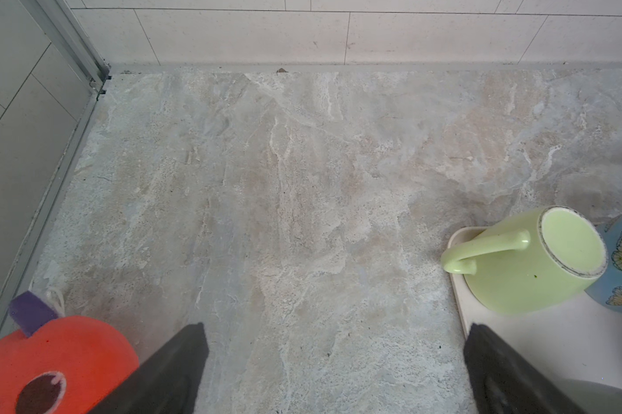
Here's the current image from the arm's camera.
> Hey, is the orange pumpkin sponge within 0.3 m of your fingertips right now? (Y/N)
Y.
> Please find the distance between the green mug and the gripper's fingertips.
0.222 m.
